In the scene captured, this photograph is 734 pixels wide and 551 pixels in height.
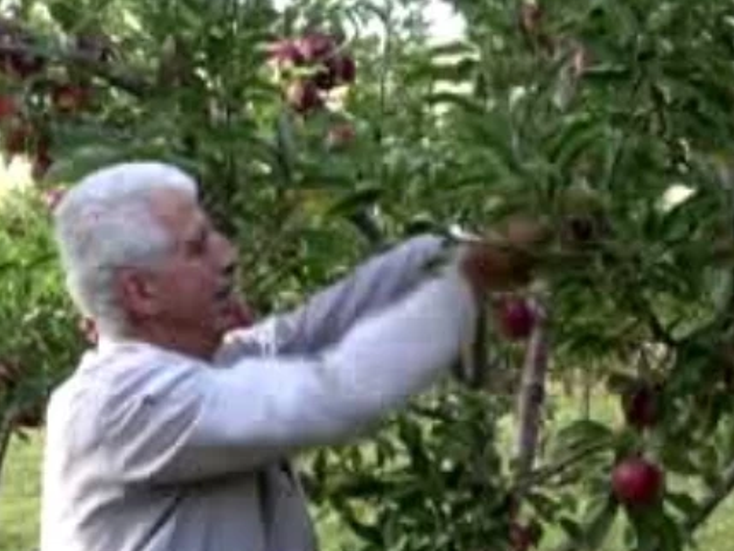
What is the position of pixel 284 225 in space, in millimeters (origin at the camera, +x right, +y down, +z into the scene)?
(-99, -61, 2399)

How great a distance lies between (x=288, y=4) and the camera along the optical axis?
2854 millimetres

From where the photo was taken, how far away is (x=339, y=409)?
2.02 m

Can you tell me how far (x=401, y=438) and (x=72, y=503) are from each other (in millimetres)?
419

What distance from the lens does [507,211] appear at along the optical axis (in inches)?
69.3

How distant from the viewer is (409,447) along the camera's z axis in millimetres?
2359

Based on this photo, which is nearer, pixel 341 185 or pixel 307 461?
pixel 341 185

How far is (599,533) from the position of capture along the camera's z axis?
2.10 m

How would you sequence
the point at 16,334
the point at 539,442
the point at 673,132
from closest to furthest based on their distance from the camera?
the point at 673,132
the point at 539,442
the point at 16,334

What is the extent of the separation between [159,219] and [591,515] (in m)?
0.58

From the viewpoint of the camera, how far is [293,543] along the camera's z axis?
2.30 m

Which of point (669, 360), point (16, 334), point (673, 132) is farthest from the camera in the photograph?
point (16, 334)

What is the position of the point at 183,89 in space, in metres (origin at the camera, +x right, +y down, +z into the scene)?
(-0.21, -0.21, 2.29)

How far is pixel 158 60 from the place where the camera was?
7.66 feet

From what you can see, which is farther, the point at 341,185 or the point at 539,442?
the point at 539,442

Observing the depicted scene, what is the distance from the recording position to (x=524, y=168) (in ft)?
5.51

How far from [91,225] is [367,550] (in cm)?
48

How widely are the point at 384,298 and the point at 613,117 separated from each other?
1.45 ft

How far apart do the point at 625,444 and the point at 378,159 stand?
15.6 inches

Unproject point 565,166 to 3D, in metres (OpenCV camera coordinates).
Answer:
(0.17, -0.09, 1.71)

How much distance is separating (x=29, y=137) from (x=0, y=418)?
3.64 metres

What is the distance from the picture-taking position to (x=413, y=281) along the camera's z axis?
2.05 m

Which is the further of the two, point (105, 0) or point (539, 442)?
point (539, 442)
